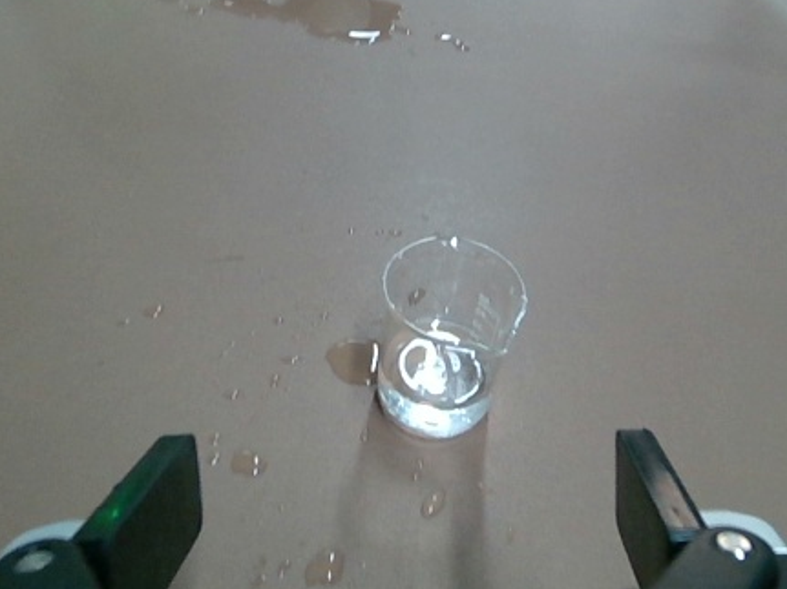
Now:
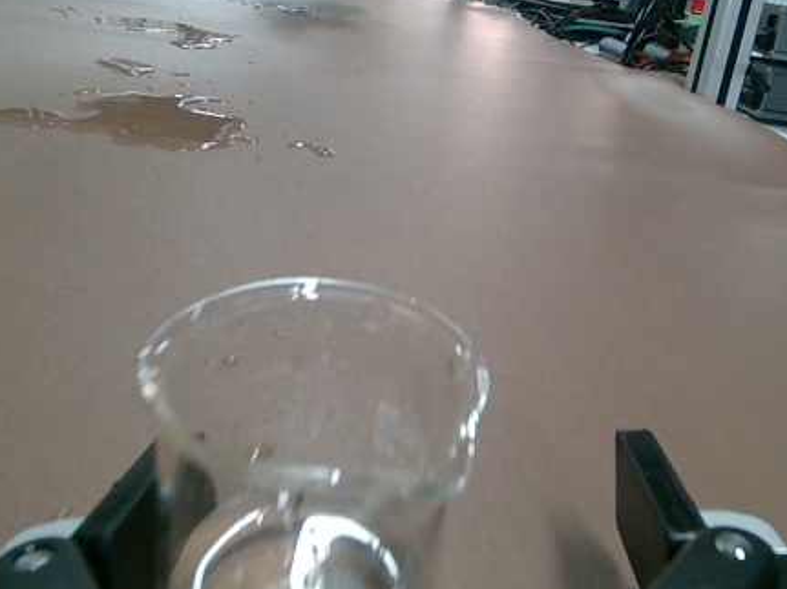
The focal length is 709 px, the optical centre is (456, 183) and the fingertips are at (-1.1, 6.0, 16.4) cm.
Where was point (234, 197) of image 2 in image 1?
[397, 95]
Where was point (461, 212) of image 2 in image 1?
[564, 117]
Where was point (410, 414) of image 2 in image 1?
[494, 303]
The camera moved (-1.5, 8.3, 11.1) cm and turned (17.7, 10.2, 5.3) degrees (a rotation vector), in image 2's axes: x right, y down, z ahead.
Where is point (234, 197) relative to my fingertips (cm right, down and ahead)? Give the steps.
Same point in image 1: (397, 95)
Lens distortion: small
With the camera's turn undone = (397, 95) rotated by (-17.7, -10.2, -5.3) degrees = (266, 329)
Disparity in y = 329 - 197 = 132 px
Pixels from centre = 329 - 183 = 146 px
Depth = (focal length · move down - pixels from centre · move ahead) / disparity = (709 · 8.3 - 146 · 11.1) / 132 = (5884.7 - 1620.6) / 132 = 4264.1 / 132 = 32.3 cm
Right of the camera = (x - centre x) · depth / focal length = (234 - 456) · 32.3 / 709 = -10.1 cm
Down from the camera = (y - centre y) · depth / focal length = (197 - 183) · 32.3 / 709 = 0.6 cm
Offset = (right, down, depth) - fingertips = (-10.1, 0.6, 32.3) - (-1.1, 6.0, 16.4) = (-9.0, -5.4, 15.9) cm
If I closed now, would that point be between the fingertips? no
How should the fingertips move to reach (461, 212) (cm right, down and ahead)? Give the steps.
Same point in image 1: (564, 117)
Lens distortion: small
With the camera's turn undone = (564, 117) rotated by (-17.7, -10.2, -5.3) degrees = (441, 334)
Disparity in y = 334 - 212 = 122 px
Pixels from centre = 334 - 183 = 151 px
Depth = (focal length · move down - pixels from centre · move ahead) / disparity = (709 · 8.3 - 151 · 11.1) / 122 = (5884.7 - 1676.1) / 122 = 4208.6 / 122 = 34.5 cm
Right of the camera = (x - centre x) · depth / focal length = (461 - 456) · 34.5 / 709 = 0.2 cm
Down from the camera = (y - centre y) · depth / focal length = (212 - 183) · 34.5 / 709 = 1.4 cm
Offset = (right, down, depth) - fingertips = (0.2, 1.4, 34.5) - (-1.1, 6.0, 16.4) = (1.3, -4.6, 18.1) cm
If I closed now, would that point be between the fingertips? no
